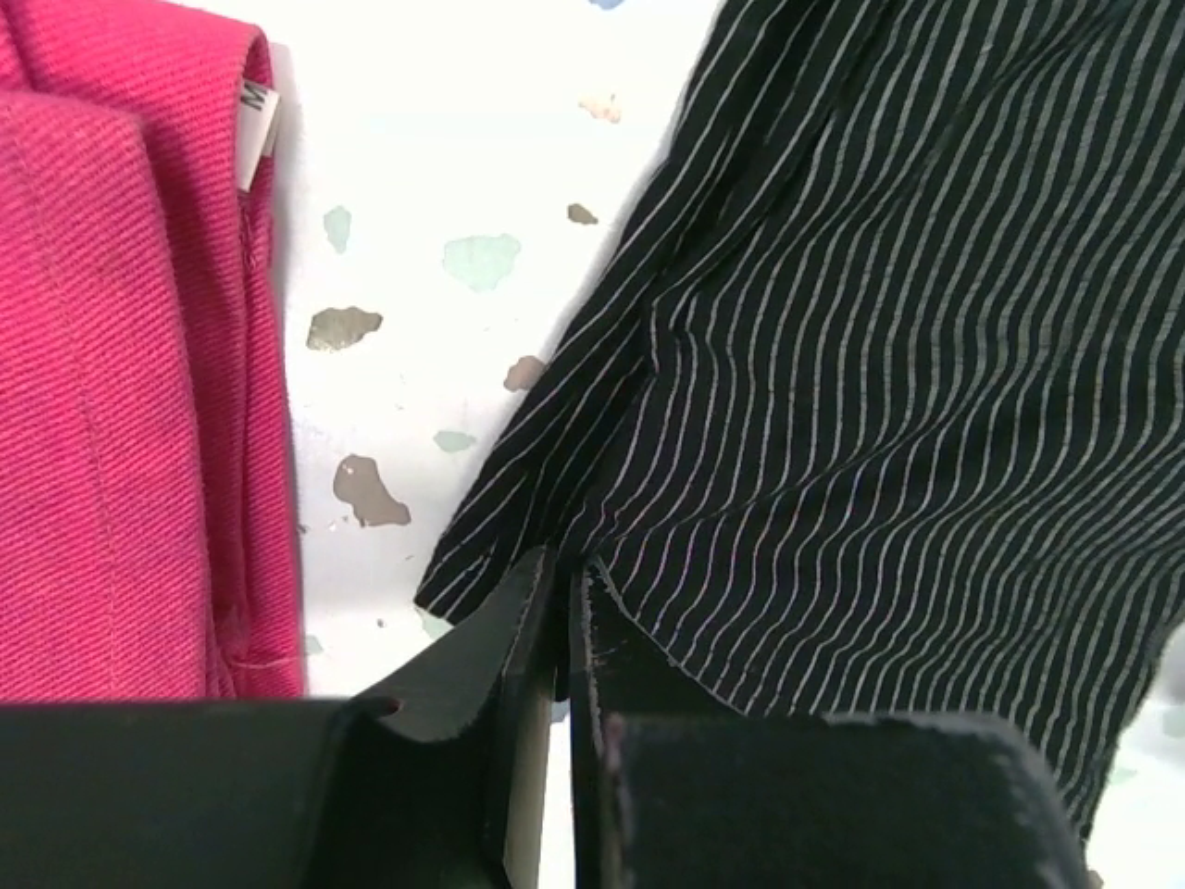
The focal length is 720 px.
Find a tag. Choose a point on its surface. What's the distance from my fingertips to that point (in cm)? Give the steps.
Where the fingertips would meet: pixel (564, 570), depth ≈ 14.8 cm
Tag: pixel (256, 100), depth ≈ 11.6 cm
Forward = object depth - fingertip depth = 11.6 - 14.8 = -3.2 cm
Right of the fingertips ≈ -4.8 cm
Down from the fingertips ≈ -8.1 cm
Distance = √(forward² + right² + down²) = √((-3.2)² + (-4.8)² + (-8.1)²) = 9.9 cm
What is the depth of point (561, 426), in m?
0.15
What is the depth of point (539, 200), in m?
0.14
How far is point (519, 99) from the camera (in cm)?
13.2
